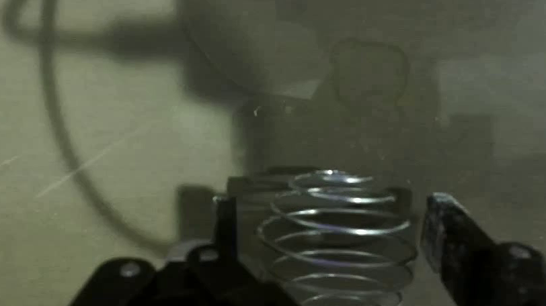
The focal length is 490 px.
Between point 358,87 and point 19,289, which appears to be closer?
point 358,87

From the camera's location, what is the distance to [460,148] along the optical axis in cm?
17.5

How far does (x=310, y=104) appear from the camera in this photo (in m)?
0.177

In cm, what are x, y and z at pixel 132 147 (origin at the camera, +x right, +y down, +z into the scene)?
(-5.5, -0.2, 19.0)

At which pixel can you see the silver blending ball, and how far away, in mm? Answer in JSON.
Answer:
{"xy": [339, 260], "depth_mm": 192}

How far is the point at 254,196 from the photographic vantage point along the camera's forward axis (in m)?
0.189

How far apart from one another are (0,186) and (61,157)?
0.033m

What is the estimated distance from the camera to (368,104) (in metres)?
0.174

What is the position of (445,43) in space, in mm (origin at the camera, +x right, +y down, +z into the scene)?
(56, -36, 166)

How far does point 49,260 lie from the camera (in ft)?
0.689

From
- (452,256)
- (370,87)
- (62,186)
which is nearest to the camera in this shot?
(452,256)

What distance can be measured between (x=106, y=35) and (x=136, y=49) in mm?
12

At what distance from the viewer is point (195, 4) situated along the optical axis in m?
0.171

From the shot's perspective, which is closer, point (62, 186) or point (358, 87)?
point (358, 87)

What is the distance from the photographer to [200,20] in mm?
173

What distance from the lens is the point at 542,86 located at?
0.166m

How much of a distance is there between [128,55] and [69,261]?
0.095m

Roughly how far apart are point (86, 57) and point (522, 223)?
169 mm
